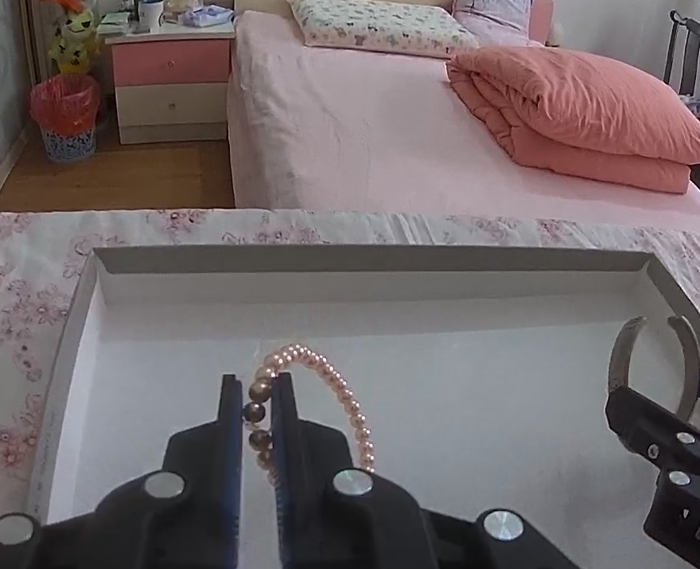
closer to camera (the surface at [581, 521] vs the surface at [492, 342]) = surface at [581, 521]
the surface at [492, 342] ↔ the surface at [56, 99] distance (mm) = 1731
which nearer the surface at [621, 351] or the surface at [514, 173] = surface at [621, 351]
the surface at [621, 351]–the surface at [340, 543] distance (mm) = 165
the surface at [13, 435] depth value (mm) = 152
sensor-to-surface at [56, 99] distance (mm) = 1402
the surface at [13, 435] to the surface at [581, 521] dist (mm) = 234
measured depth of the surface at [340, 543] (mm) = 66
